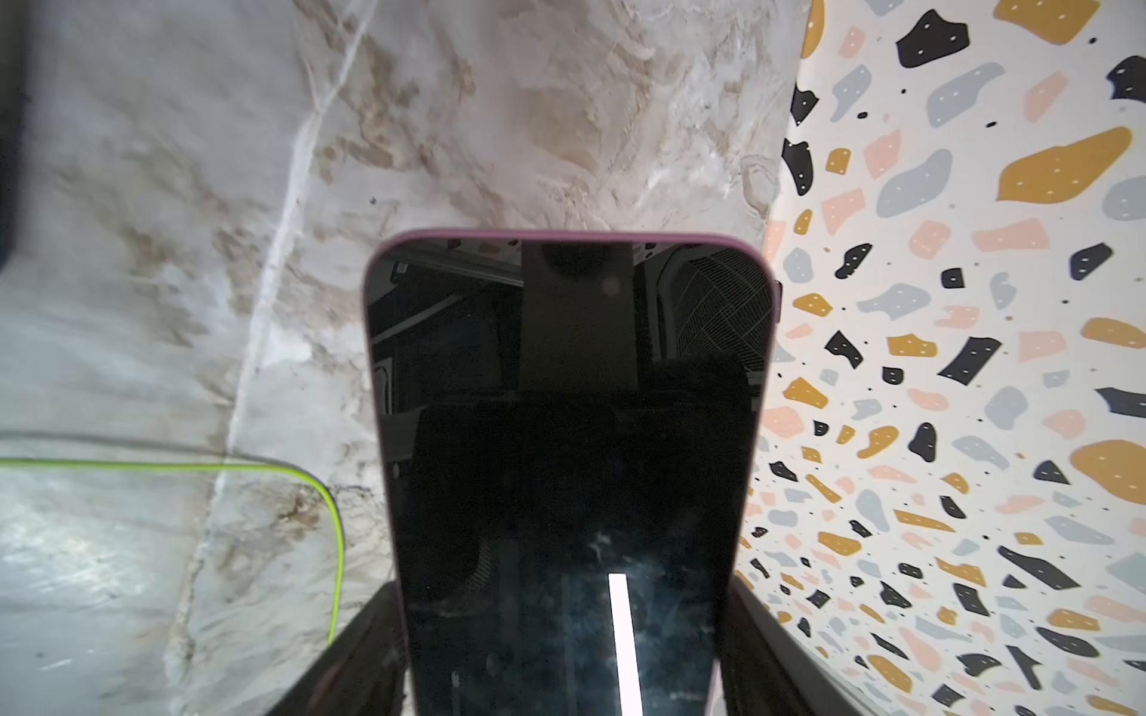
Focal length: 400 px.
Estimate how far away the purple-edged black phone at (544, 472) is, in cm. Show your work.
True size ≈ 7.1 cm
Opposite edges: (382, 472), (751, 472)
Apparent size = 751 − 382 = 369 px
Distance = focal length × true size ÷ apparent size = 400 × 7.1 ÷ 369 = 7.7 cm
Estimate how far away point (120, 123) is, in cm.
11.2
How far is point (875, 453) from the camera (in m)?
0.50
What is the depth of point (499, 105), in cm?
17.9
